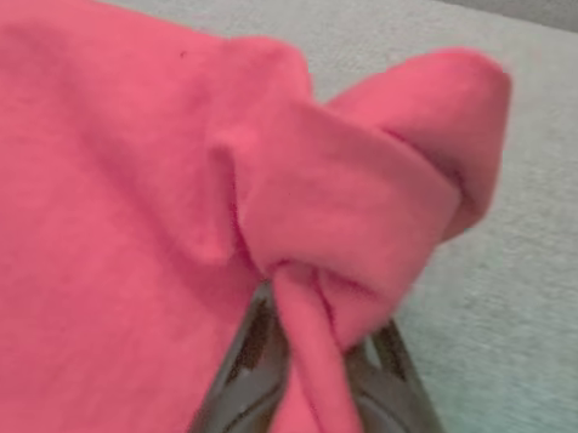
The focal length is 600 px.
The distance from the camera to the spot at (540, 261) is 160 mm.
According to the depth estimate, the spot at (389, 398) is 74 mm from the camera.
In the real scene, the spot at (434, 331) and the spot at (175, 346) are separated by 73 mm, point to point.
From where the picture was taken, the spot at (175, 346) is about 95 mm away.
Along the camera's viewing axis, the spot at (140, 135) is 110 mm out.
